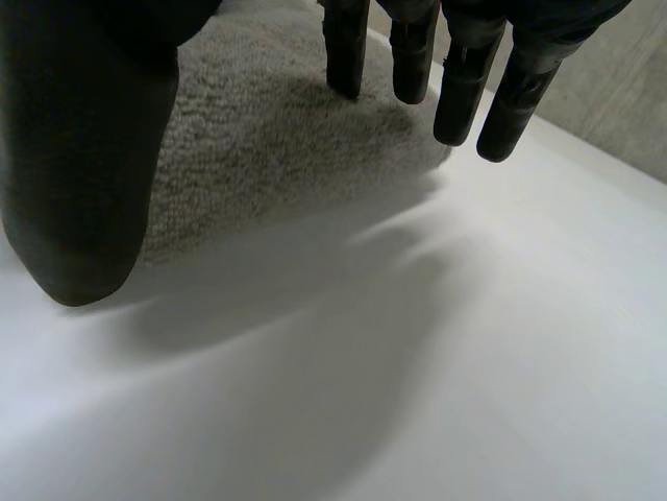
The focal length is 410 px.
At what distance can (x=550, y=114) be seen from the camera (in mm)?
588

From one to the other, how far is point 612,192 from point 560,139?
13.5 centimetres

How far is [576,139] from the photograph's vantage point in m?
0.56

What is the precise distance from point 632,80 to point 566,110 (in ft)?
0.26

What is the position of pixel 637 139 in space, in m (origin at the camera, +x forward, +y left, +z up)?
(0.527, -0.398, 0.140)

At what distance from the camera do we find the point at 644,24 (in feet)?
1.62

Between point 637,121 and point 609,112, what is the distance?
3.5cm

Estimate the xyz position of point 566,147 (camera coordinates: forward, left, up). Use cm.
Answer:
(51.0, -29.6, 12.4)

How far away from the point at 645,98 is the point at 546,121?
115 mm

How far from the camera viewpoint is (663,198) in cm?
46.9

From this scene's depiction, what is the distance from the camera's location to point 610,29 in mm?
518

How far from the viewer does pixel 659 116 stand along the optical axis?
0.51 metres

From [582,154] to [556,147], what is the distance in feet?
0.14

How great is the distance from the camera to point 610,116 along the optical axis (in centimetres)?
54.0

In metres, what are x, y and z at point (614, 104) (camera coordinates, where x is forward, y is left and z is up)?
(0.534, -0.374, 0.187)

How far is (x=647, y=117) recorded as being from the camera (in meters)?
0.51

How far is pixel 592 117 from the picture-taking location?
554mm
